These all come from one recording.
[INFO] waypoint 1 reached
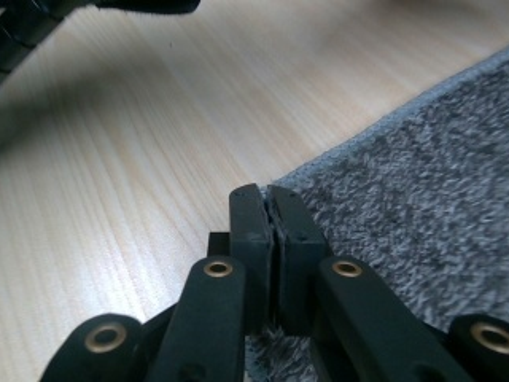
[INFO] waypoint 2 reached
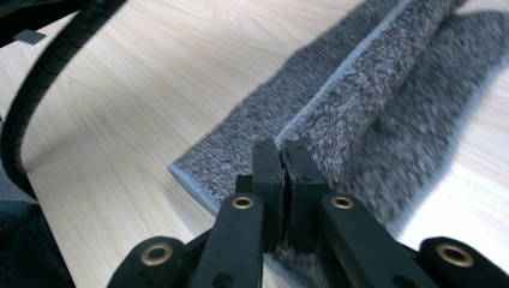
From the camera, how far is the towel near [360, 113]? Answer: 16.1 centimetres
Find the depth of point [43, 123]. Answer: 24.2 centimetres
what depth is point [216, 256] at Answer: 5.2 centimetres
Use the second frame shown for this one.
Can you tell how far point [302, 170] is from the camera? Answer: 8.2 centimetres
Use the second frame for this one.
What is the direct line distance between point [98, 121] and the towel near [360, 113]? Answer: 21.6 centimetres
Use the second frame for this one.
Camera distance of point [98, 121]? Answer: 23.1 centimetres
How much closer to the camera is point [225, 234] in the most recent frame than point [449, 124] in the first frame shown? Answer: 8.6 centimetres
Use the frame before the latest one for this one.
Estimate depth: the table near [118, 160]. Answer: 14.2 centimetres
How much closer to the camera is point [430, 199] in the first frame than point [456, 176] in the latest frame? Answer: 2.5 centimetres
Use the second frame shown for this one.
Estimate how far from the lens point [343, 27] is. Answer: 25.5 centimetres
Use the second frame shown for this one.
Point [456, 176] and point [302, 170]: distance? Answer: 13.1 centimetres
